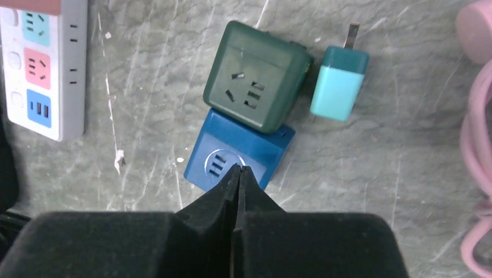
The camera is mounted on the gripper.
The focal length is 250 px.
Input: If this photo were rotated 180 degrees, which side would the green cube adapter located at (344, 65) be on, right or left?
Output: Left.
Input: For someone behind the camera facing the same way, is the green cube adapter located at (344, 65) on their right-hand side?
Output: Yes.
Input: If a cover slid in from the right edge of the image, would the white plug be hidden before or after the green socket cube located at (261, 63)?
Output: After.
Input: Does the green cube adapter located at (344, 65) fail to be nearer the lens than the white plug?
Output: No.
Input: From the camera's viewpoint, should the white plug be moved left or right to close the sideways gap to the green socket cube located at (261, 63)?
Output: Right.
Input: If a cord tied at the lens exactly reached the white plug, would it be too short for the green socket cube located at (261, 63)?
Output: No.
